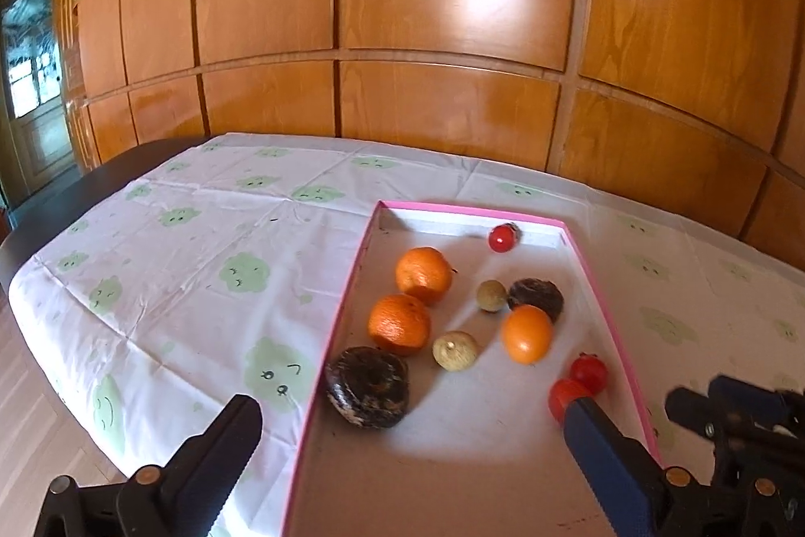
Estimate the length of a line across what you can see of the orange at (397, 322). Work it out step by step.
Actual size ≈ 3.8 cm
Edge pixels: (371, 312), (429, 335)
Size in the image = sqrt((429 - 371)^2 + (335 - 312)^2) = 62 px
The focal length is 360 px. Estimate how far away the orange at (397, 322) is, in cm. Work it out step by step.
Depth = focal length * actual size / size in the image = 360 * 3.8 / 62 = 22.1 cm
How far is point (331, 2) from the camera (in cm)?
45.6
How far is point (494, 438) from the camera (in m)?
0.192
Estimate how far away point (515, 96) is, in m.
0.477
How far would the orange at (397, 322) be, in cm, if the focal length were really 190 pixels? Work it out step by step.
Depth = focal length * actual size / size in the image = 190 * 3.8 / 62 = 11.6 cm
